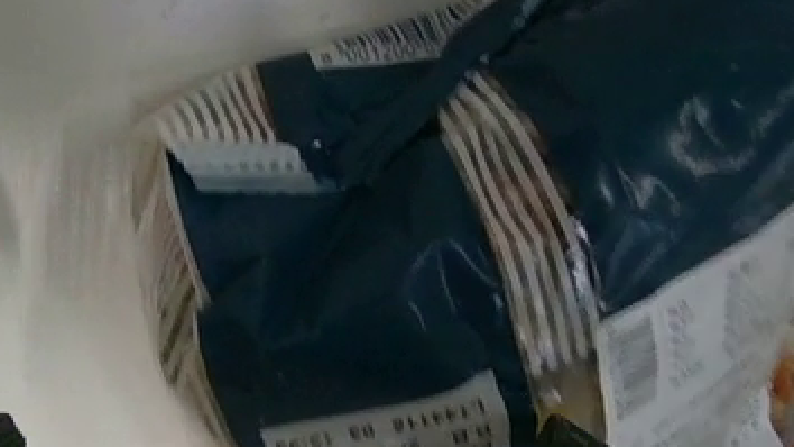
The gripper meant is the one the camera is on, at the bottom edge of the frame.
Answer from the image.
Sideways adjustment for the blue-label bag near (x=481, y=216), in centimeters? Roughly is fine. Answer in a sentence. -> Seen from the wrist camera, the blue-label bag near (x=481, y=216) is offset from the fingertips by 3 centimeters right.
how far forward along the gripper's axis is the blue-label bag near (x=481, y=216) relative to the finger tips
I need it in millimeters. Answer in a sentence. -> The forward offset of the blue-label bag near (x=481, y=216) from the gripper's fingertips along the gripper's axis is 17 millimeters.
